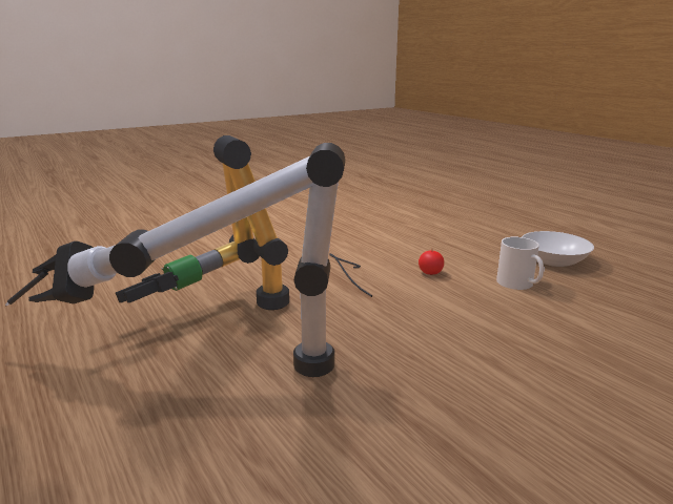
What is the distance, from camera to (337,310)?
1.140 m

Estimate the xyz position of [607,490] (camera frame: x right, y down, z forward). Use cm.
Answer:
(35.0, 30.9, 68.0)

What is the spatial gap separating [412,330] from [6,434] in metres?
0.710

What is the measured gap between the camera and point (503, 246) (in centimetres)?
123.4

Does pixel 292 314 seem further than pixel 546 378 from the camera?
Yes

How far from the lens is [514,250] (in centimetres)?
120.8

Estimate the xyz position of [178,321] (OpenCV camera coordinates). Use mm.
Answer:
(-328, 145, 1091)

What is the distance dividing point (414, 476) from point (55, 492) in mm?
467

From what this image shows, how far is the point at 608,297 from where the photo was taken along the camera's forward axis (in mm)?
1199

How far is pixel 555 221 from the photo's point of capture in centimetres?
172.0

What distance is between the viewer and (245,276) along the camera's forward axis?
130.3cm

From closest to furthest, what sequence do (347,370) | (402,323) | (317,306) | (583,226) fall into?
1. (317,306)
2. (347,370)
3. (402,323)
4. (583,226)

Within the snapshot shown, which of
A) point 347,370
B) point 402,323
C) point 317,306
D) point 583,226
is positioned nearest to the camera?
point 317,306

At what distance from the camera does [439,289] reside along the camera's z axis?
1.239 metres

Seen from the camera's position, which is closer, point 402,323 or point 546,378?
point 546,378

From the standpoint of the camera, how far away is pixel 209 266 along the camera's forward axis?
1.090 m

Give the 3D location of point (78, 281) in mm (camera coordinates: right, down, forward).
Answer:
(-410, 48, 836)

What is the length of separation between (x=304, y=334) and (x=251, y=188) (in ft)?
0.890

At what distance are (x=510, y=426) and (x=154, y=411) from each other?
0.550 meters

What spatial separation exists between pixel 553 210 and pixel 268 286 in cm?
116.1

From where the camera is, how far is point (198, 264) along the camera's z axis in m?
1.070

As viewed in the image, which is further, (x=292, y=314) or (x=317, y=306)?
(x=292, y=314)

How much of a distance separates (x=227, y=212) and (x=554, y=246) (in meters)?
1.017
